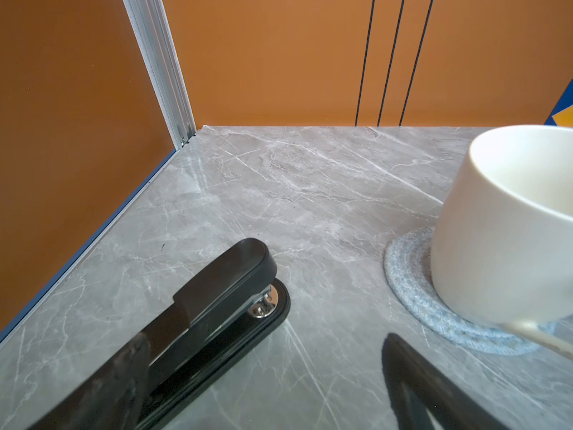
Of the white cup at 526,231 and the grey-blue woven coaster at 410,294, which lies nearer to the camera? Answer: Going with the white cup.
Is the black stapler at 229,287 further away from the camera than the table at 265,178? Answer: Nope
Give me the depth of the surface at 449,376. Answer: 16.3 cm from the camera.
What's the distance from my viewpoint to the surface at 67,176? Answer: The depth is 27.9 cm.
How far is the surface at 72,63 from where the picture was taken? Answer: About 27.0 cm.
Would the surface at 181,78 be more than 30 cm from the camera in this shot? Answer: Yep
